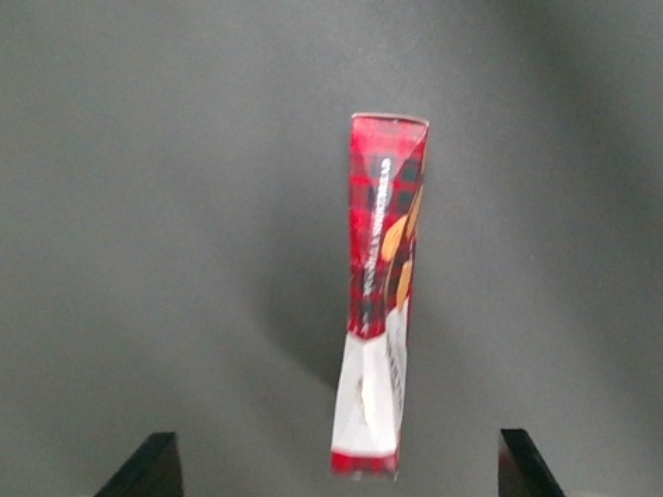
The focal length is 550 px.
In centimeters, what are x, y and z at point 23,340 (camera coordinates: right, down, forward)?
(-24.3, 7.4, 44.7)

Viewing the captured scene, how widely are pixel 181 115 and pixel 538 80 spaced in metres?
0.257

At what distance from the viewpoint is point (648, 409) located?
39.7 centimetres

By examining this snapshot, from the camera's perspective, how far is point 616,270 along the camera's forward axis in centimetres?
38.5

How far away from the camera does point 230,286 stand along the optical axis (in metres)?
0.421

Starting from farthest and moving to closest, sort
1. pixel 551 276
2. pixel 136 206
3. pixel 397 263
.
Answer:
pixel 136 206, pixel 551 276, pixel 397 263

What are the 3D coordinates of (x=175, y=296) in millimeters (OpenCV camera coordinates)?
(-119, 37, 427)

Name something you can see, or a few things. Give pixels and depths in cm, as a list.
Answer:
- red cookie box (379, 333): 30.5 cm

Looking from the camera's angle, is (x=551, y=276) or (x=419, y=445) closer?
(x=551, y=276)

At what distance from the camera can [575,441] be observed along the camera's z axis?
407 mm

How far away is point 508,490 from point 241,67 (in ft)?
1.123

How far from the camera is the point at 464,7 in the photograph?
1.222ft

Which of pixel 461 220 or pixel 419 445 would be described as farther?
pixel 419 445

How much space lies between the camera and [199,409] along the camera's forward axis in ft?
1.440

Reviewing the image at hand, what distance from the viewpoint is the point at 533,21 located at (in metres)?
0.368

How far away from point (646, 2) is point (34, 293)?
19.59 inches

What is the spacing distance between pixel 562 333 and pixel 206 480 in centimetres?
30.8

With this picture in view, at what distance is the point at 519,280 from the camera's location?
39.4 cm
